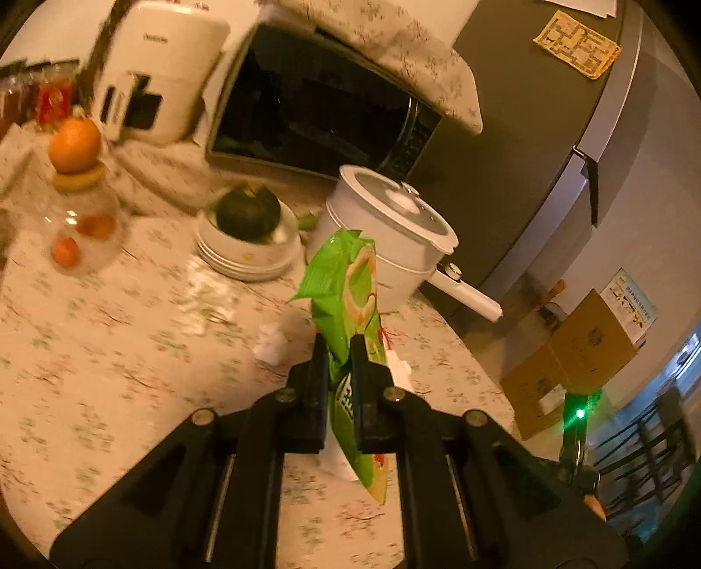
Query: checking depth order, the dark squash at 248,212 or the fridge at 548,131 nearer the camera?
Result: the dark squash
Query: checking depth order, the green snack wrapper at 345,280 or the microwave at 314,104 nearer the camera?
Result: the green snack wrapper
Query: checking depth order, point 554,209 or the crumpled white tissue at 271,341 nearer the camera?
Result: the crumpled white tissue at 271,341
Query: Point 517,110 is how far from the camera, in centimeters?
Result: around 50.1 centimeters
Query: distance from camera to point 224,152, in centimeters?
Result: around 39.3 centimeters
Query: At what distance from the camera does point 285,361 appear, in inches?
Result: around 12.6 inches
